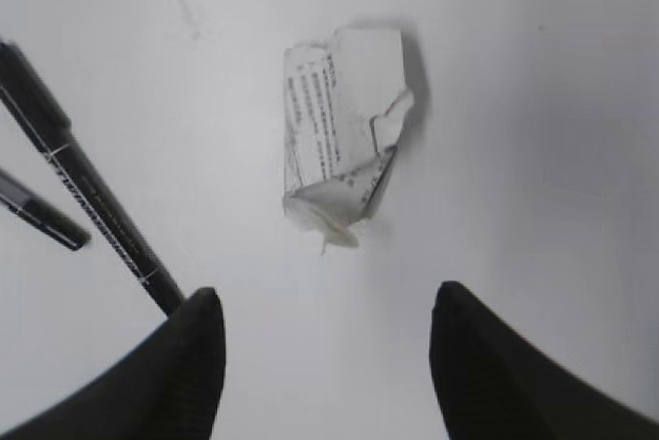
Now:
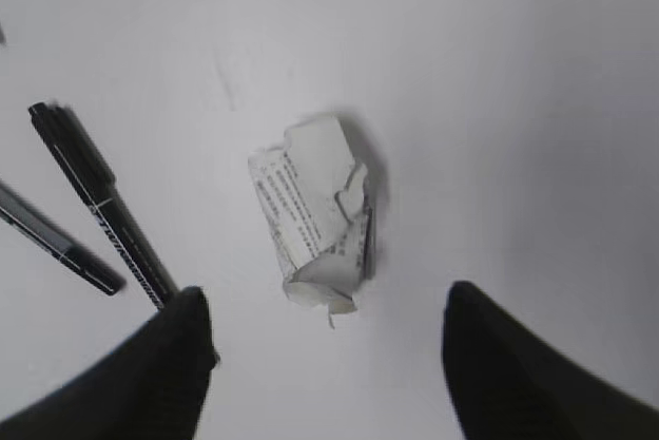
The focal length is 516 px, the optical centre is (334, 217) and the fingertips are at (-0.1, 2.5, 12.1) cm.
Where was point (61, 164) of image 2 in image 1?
[10, 108]
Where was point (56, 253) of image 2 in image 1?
[13, 207]
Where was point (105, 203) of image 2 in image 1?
[62, 149]
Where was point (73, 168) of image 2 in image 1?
[23, 111]
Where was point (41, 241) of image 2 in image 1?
out of view
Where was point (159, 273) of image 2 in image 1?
[124, 226]
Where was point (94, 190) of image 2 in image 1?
[48, 136]
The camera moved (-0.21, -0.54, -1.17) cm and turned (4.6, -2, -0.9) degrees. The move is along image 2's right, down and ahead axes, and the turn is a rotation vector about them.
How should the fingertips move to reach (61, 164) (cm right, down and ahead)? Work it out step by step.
Match in image 1: (10, 108)
Lens distortion: small
Corrected for the turn = (10, 108) rotated by (-4.6, 2, 0.9) degrees = (40, 148)
Parallax in x = 40 - 61 = -21 px
Pixels from centre = 40 - 334 = -294 px
Depth = (focal length · move right - pixels from centre · move ahead) / parallax = (516 · (-0.21) - (-294) · (-1.17)) / (-21) = (-108.36 - 343.98) / (-21) = -452.34 / (-21) = 21.5 cm
Right of the camera ≈ -11.2 cm
Down from the camera ≈ -2.2 cm
From the fingertips = (right, down, depth) - fingertips = (-11.2, -2.2, 21.5) - (-0.1, 2.5, 12.1) = (-11.1, -4.7, 9.4) cm
Would the fingertips close on that exact spot? no
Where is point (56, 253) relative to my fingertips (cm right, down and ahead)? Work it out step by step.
Match in image 1: (13, 207)
Lens distortion: small
Corrected for the turn = (13, 207) rotated by (-4.6, 2, 0.9) degrees = (37, 243)
Parallax in x = 37 - 56 = -19 px
Pixels from centre = 37 - 334 = -297 px
Depth = (focal length · move right - pixels from centre · move ahead) / parallax = (516 · (-0.21) - (-297) · (-1.17)) / (-19) = (-108.36 - 347.49) / (-19) = -455.85 / (-19) = 24.0 cm
Right of the camera ≈ -12.8 cm
Down from the camera ≈ 1.7 cm
From the fingertips = (right, down, depth) - fingertips = (-12.8, 1.7, 24.0) - (-0.1, 2.5, 12.1) = (-12.7, -0.8, 11.9) cm
Would the fingertips close on that exact spot? no
